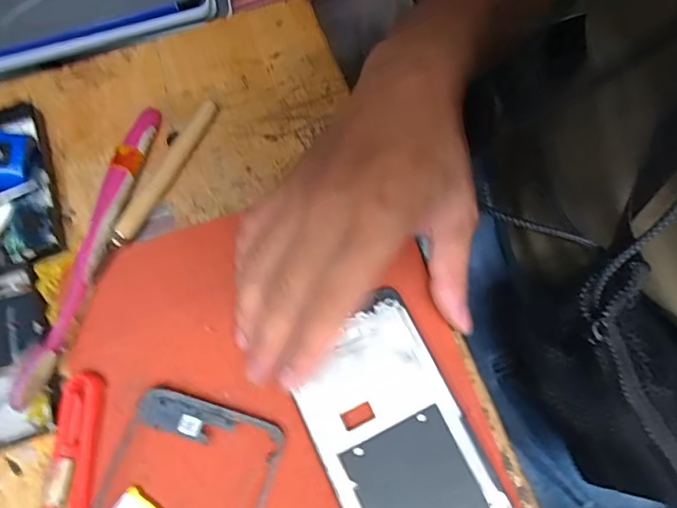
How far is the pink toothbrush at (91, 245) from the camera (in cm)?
29.6
